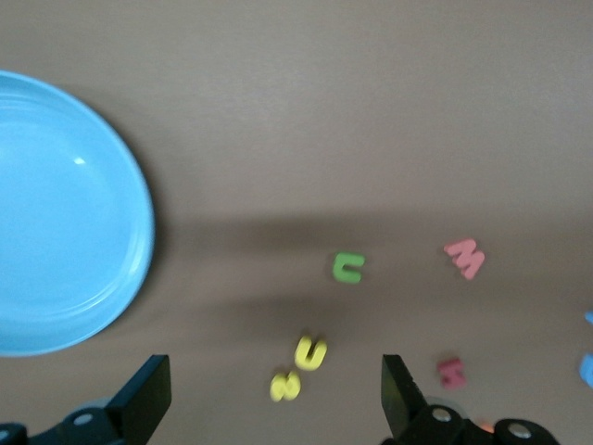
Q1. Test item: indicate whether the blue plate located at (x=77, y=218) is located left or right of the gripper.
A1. Left, no doubt.

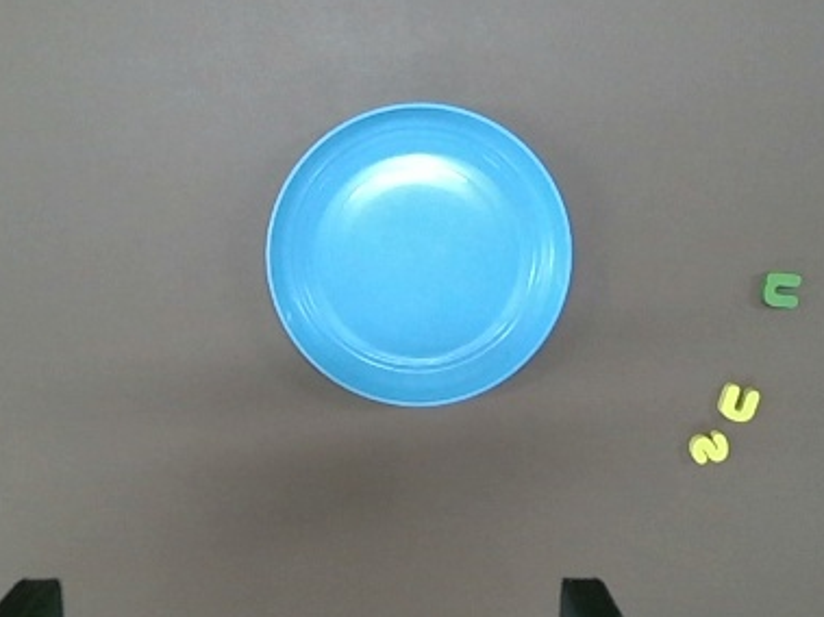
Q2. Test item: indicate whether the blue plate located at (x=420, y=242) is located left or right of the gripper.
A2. Right, no doubt.

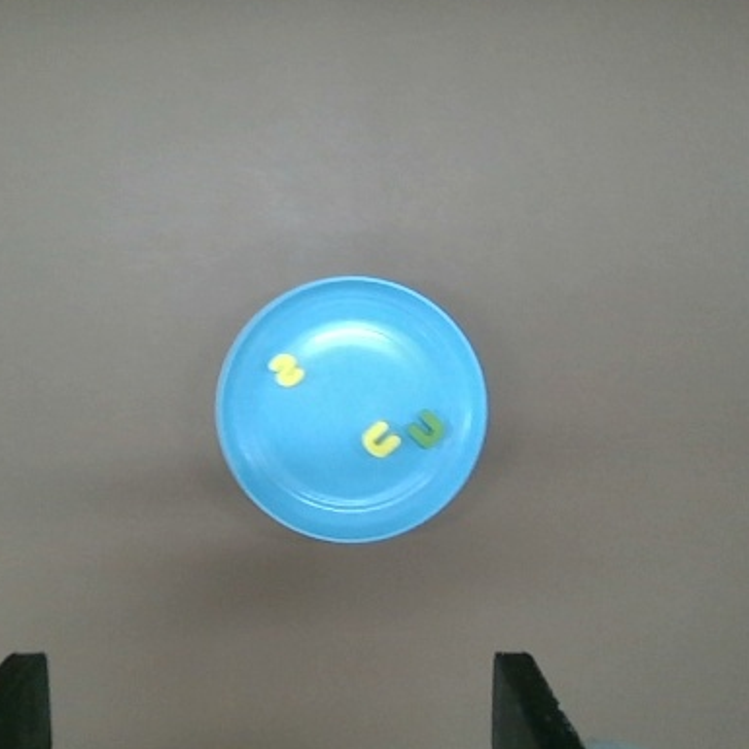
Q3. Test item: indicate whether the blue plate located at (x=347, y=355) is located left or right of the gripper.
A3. Right, no doubt.

